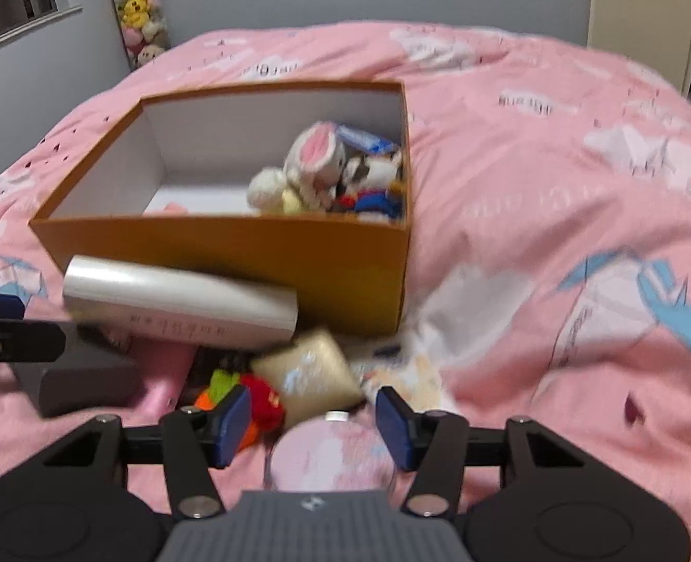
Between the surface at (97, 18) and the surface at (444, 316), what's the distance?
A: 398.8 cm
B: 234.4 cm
B
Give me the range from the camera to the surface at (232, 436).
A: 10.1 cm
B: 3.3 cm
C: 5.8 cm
A
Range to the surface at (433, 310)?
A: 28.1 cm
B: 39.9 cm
A
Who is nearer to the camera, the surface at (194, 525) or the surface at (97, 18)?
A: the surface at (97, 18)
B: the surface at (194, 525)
B
